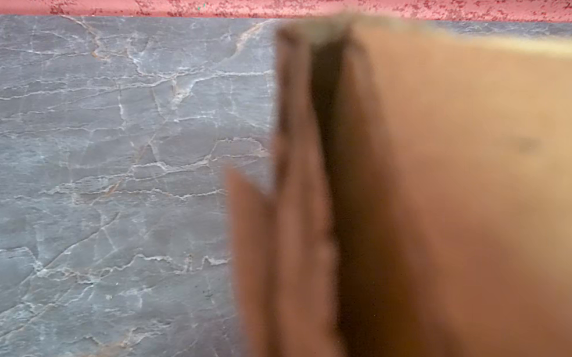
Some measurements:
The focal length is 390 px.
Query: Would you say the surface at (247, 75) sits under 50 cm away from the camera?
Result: yes
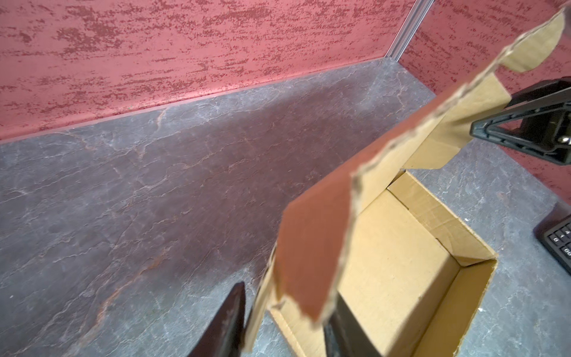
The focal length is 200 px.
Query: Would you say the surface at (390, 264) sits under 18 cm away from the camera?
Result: no
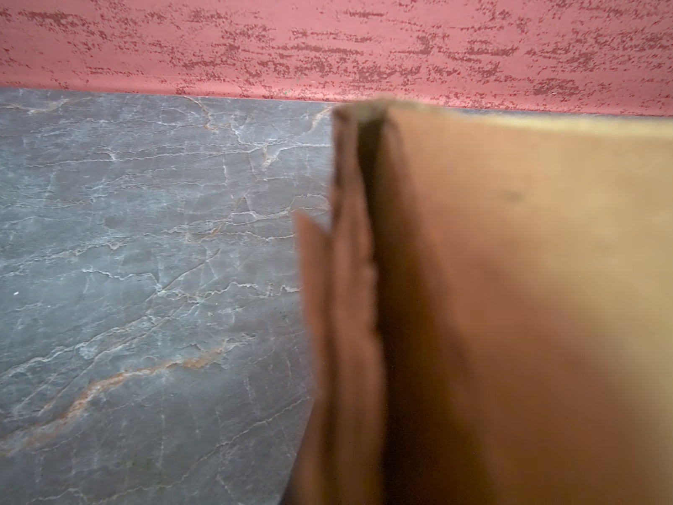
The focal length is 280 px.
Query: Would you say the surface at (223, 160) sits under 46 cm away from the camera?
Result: yes
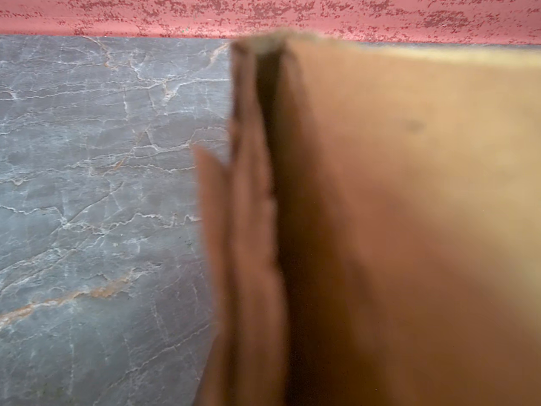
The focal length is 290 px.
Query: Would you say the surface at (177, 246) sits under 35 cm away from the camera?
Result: yes
